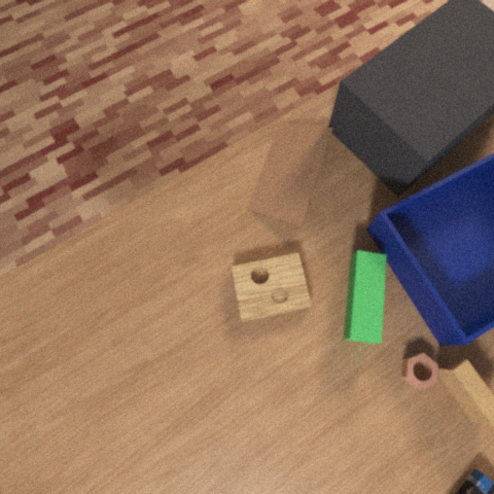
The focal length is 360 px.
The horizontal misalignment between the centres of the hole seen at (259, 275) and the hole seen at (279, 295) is 4 centimetres.
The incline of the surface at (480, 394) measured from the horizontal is 1 deg.
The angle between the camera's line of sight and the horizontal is 73 deg.
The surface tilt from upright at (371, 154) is 0 deg.
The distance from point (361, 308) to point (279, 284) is 11 centimetres.
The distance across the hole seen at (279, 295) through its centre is 2 centimetres.
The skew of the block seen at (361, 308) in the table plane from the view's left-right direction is 80 deg.
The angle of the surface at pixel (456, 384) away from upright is 1 deg.
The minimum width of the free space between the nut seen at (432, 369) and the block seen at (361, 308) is 4 centimetres.
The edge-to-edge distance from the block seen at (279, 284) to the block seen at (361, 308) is 5 centimetres.
